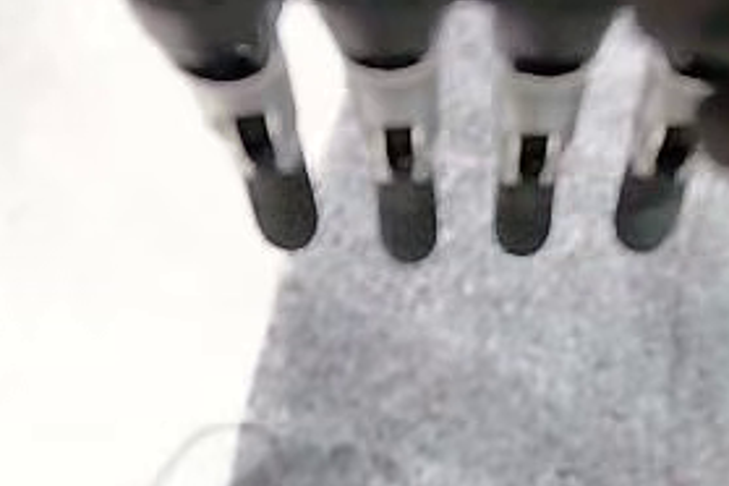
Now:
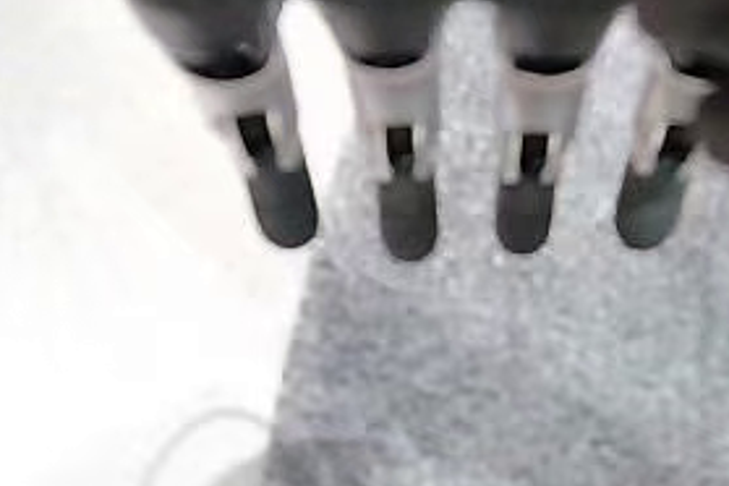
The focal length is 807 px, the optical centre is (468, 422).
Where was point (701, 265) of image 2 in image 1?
[672, 295]
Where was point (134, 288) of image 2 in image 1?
[102, 307]
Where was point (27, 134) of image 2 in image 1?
[1, 151]
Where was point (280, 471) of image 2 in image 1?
out of view
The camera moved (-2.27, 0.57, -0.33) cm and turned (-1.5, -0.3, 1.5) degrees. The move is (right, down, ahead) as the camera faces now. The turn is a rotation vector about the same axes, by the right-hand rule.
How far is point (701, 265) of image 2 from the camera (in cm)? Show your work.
Match in image 1: (672, 295)
Lens distortion: small
Corrected for the turn = (672, 295) rotated by (1.5, 0.3, -1.5) degrees = (674, 268)
Parallax in x = 674 − 701 = -27 px
Pixels from centre = 674 − 468 = 206 px
Depth = (focal length × move right − pixels from centre × move ahead) / parallax = (807 × (-2.27) − 206 × (-0.33)) / (-27) = (-1831.89 − (-67.98)) / (-27) = -1763.91 / (-27) = 65.3 cm
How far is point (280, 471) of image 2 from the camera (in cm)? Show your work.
Match in image 1: out of view, so can't triangulate
Depth by eye ≈ 60.8 cm
